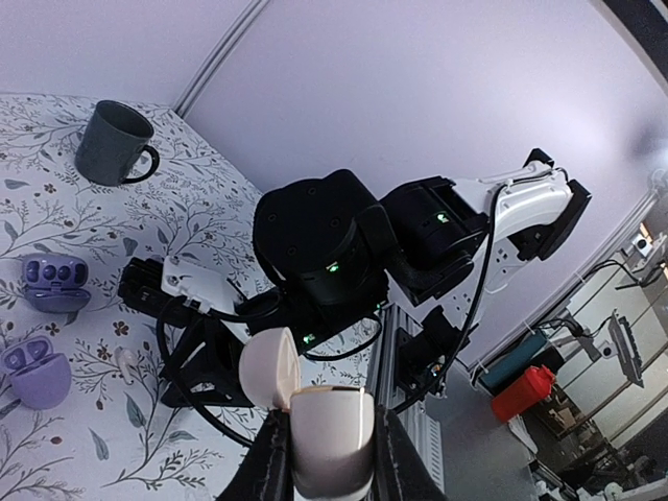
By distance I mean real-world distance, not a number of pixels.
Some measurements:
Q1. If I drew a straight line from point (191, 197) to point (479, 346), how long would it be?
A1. 75.9 centimeters

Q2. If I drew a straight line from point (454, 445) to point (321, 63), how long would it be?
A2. 82.5 centimeters

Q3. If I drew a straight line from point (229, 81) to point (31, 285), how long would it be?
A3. 71.6 centimeters

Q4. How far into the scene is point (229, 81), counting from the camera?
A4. 78.9 centimeters

